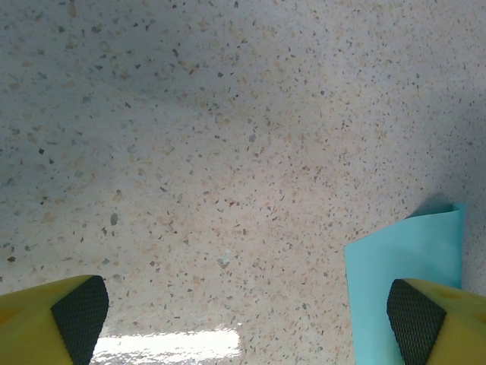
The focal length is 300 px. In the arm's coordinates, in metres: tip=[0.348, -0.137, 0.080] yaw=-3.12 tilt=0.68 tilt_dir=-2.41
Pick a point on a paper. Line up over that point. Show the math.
Paper: pixel (421, 247)
Going straight down, the gripper lands at: (177, 241)
Offset right in the image ≈ 0.221 m
Offset up in the image ≈ -0.032 m
Image right, in the arm's axes = (cos(yaw), sin(yaw)) = (cos(-3.12), sin(-3.12)) = (-1.000, -0.022)
Image up, in the arm's axes = (-sin(yaw), cos(yaw)) = (0.022, -1.000)
Move = offset right * image right + offset up * image up = 0.221 * (-1.000, -0.022) + (-0.032) * (0.022, -1.000) = (-0.222, 0.027) m
New position = tip + move = (0.348, -0.137) + (-0.222, 0.027) = (0.126, -0.110) m
Length of the move = sqrt((-0.222)^2 + 0.027^2) = 0.224 m
Lined up before moving (within 0.02 m)? 0.224 >= 0.02, so no
